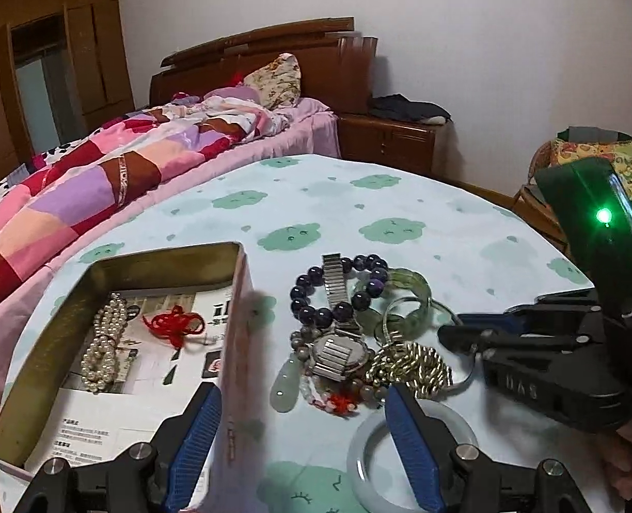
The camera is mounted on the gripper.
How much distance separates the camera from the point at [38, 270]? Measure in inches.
about 22.7 in
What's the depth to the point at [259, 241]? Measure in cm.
about 32.2 cm
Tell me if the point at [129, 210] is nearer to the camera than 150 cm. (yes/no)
yes
